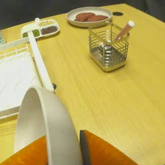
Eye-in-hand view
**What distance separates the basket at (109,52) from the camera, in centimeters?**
37.5

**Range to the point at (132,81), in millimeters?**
358

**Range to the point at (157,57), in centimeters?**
40.7

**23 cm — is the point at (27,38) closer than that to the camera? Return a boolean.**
false

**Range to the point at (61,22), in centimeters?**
68.0

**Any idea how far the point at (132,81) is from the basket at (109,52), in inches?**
3.8

